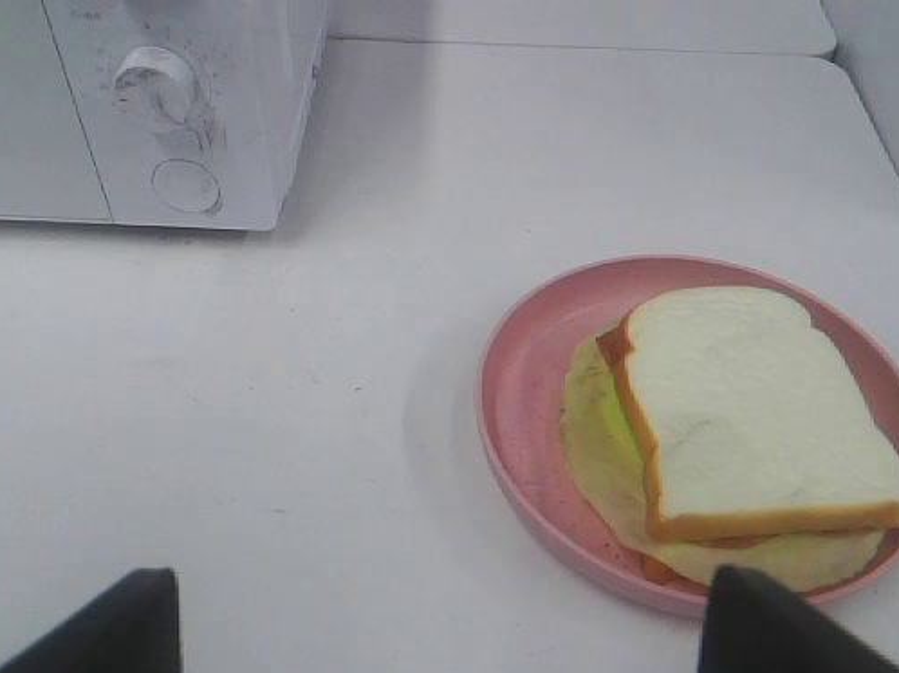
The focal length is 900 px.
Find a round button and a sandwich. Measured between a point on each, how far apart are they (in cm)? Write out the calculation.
Round button: pixel (185, 184), depth ≈ 49.0 cm
Sandwich: pixel (722, 442), depth ≈ 38.0 cm
Difference across the image ≈ 29.1 cm
Depth difference = 49.0 − 38.0 = 11.0 cm
Distance = √(difference across the image² + depth difference²) = √(29.1² + 11.0²) = 31.1 cm
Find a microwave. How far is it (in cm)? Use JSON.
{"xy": [129, 112], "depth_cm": 43.7}
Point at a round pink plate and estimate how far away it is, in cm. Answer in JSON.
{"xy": [582, 302], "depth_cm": 48.4}
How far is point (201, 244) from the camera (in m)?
0.530
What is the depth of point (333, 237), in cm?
53.8
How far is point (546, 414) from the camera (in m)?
0.445
